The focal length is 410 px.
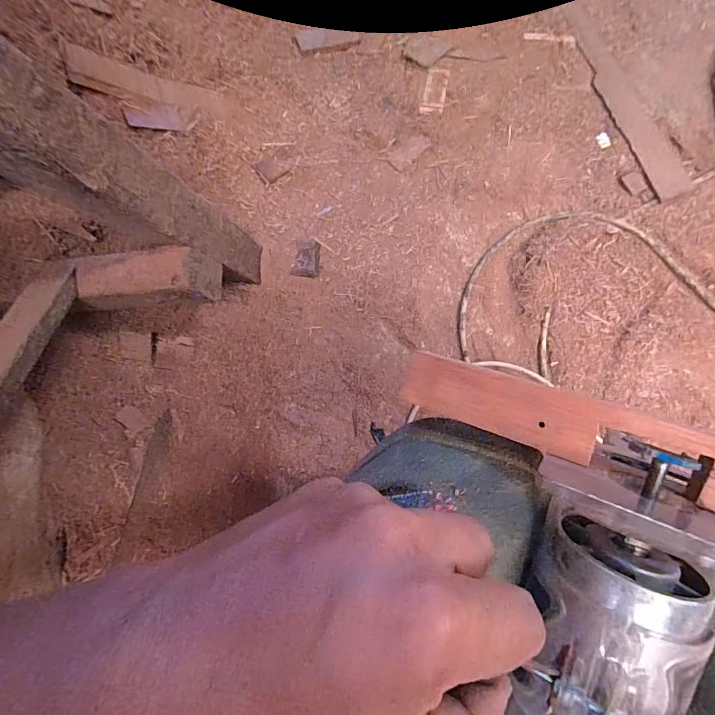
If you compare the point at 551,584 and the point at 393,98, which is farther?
the point at 393,98

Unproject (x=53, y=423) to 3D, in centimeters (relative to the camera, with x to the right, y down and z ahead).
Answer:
(-44.4, 9.7, 60.9)

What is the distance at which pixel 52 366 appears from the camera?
0.590 m

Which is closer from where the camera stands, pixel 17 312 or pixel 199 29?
pixel 17 312

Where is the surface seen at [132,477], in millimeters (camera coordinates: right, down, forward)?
(-331, 177, 610)

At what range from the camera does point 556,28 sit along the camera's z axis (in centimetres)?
71.5

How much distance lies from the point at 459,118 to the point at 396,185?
0.161m

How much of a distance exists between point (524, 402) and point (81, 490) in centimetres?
64.3

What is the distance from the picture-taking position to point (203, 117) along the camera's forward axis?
1.997ft

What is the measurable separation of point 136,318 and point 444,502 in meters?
0.532

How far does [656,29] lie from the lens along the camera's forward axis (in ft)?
2.300

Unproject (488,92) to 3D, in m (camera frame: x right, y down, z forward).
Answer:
(0.222, -0.449, 0.692)

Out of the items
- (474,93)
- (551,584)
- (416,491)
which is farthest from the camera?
(474,93)

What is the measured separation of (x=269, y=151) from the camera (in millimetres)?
661

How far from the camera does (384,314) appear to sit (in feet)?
2.035

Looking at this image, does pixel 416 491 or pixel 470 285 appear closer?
pixel 416 491

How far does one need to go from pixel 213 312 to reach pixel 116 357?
0.504 feet

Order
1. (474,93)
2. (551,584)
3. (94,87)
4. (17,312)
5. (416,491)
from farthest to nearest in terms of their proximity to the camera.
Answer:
(474,93) > (94,87) > (17,312) > (416,491) > (551,584)

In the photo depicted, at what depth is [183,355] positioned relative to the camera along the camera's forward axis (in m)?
0.613

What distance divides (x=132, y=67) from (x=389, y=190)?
38.6 cm

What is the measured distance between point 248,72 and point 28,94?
484 mm

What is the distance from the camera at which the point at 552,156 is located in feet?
2.154

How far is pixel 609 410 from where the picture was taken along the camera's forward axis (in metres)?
0.184
